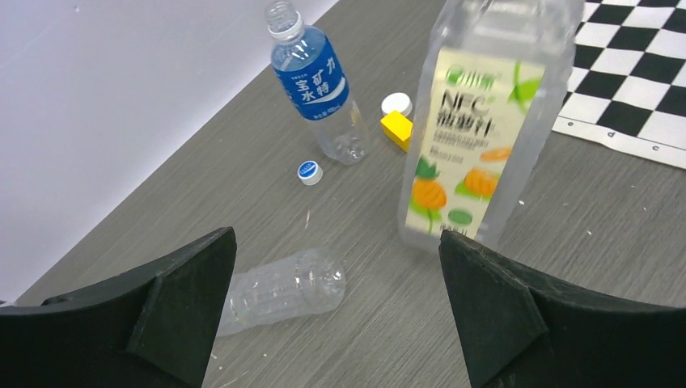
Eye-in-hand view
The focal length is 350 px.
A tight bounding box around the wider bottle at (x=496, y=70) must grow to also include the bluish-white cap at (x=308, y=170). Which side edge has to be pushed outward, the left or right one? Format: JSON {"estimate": "left"}
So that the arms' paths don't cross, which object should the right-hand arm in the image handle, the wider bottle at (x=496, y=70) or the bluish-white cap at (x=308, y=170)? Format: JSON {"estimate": "the wider bottle"}
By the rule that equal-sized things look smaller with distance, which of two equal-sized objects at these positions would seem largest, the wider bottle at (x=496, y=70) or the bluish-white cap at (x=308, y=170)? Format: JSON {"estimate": "the wider bottle"}
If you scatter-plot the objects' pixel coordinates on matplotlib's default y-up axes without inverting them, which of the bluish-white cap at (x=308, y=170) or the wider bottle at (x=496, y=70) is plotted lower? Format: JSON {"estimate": "the wider bottle"}
